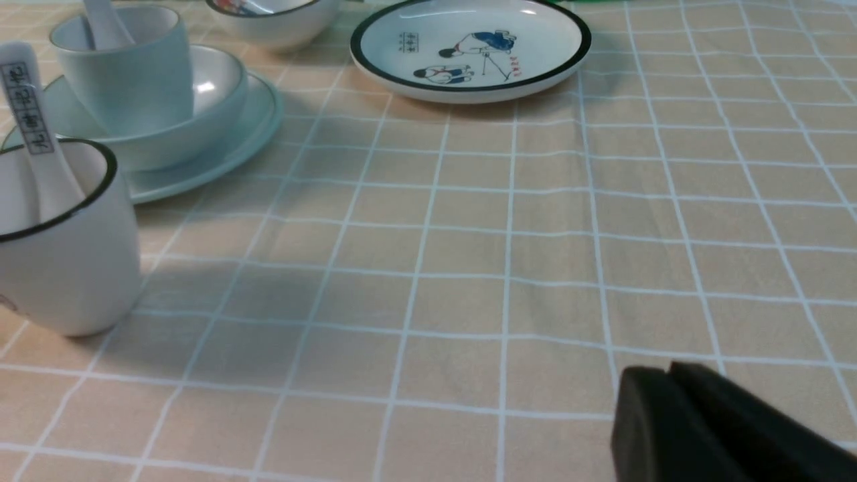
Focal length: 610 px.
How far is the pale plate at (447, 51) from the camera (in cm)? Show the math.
Physical size ~ 18.3 cm
Edges: (351, 51), (588, 51)
Apparent size = 588 - 351 = 237 px
Distance from the camera = focal length * physical size / apparent size = 610 * 18.3 / 237 = 47.1 cm
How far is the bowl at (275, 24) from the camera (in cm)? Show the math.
Physical size ~ 8.4 cm
Edges: (220, 25), (327, 25)
Apparent size = 327 - 220 = 107 px
Distance from the camera = focal length * physical size / apparent size = 610 * 8.4 / 107 = 47.9 cm
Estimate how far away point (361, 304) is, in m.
0.311
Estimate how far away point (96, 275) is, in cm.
27.1
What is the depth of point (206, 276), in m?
0.329
